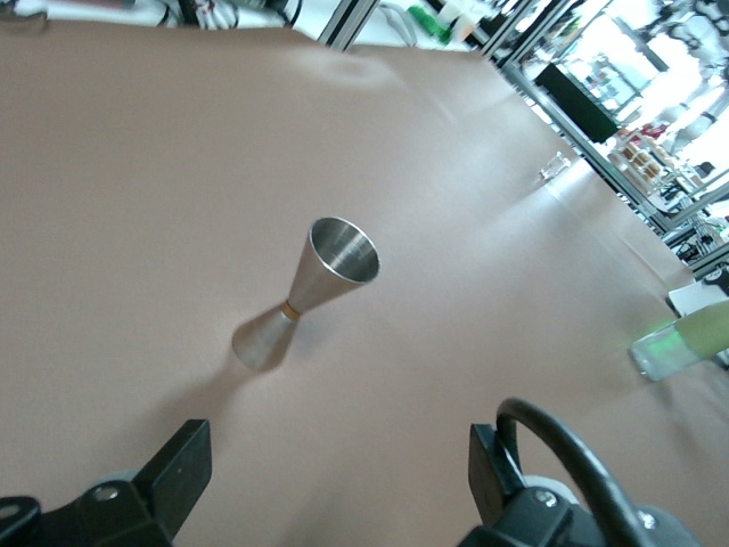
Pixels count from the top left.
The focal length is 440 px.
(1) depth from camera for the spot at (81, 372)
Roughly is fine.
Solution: It's about 24 cm away.
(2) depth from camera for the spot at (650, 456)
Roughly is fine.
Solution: It's about 59 cm away.
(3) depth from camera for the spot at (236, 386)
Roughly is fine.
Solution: It's about 29 cm away.
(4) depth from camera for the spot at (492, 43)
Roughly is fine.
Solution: It's about 168 cm away.
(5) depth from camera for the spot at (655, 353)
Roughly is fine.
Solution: It's about 73 cm away.
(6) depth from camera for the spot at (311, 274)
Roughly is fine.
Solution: It's about 24 cm away.
